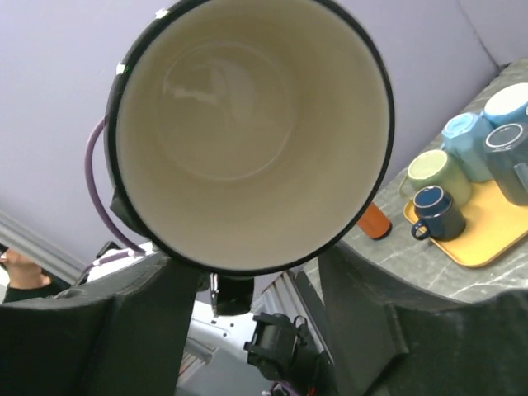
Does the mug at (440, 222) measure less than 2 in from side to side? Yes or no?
no
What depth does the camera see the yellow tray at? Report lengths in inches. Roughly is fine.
20
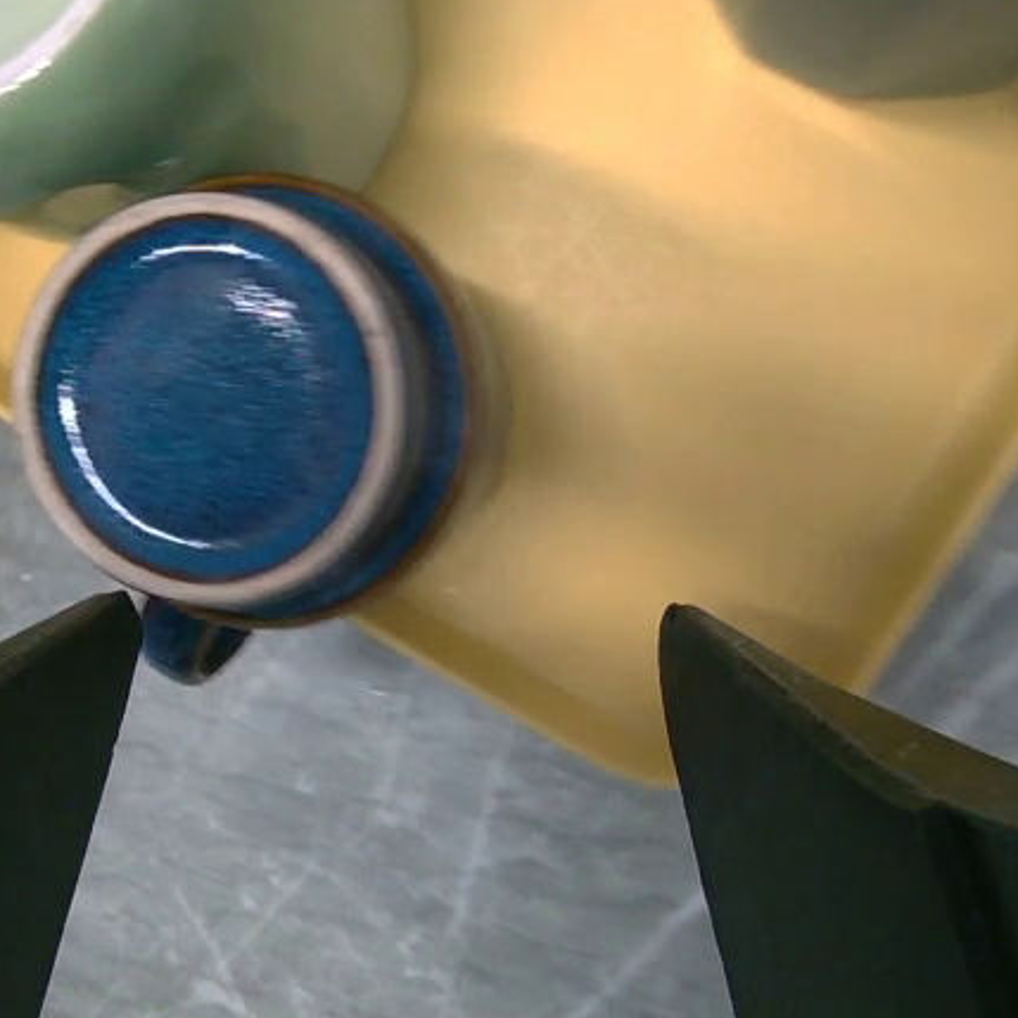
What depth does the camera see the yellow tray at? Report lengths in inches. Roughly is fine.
7
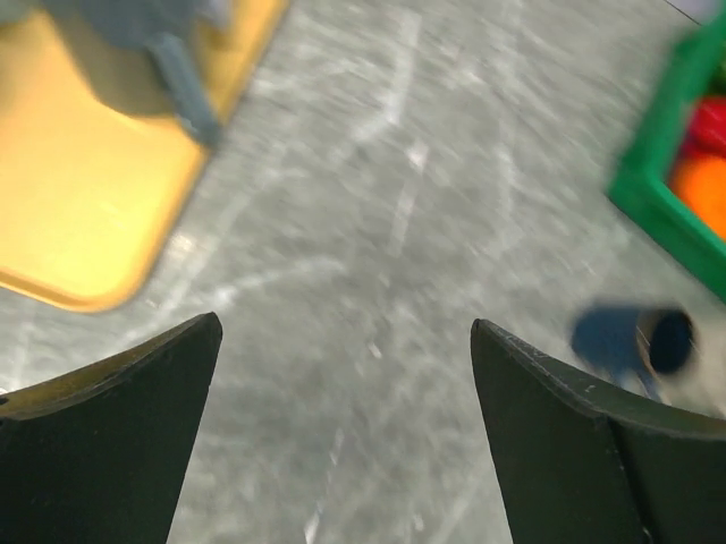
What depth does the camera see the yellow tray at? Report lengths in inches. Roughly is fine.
11
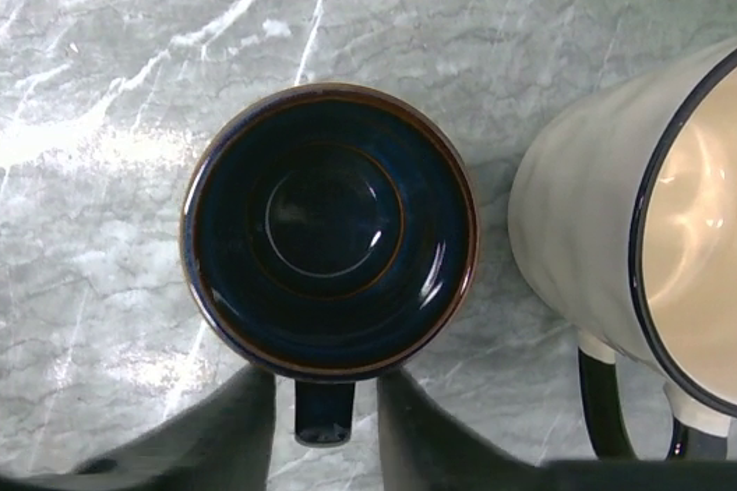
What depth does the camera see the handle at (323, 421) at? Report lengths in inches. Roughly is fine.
5
